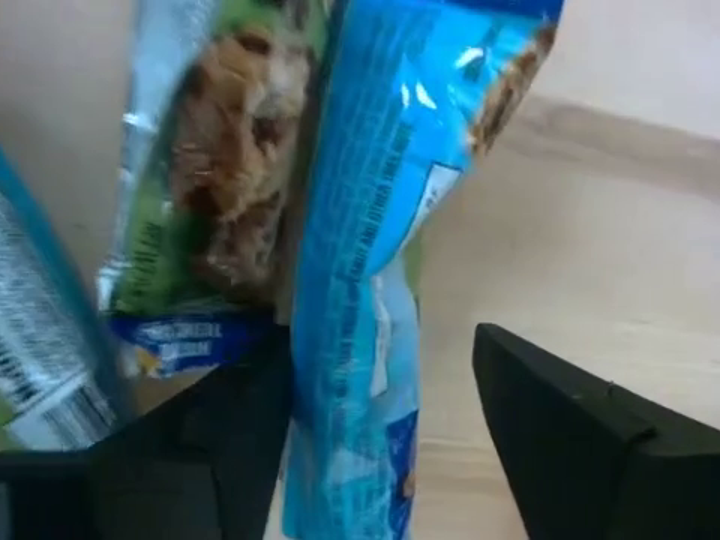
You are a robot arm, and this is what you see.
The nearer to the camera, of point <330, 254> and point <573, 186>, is point <330, 254>.
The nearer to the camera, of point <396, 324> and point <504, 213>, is point <396, 324>.
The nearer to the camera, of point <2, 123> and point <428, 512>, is point <2, 123>.
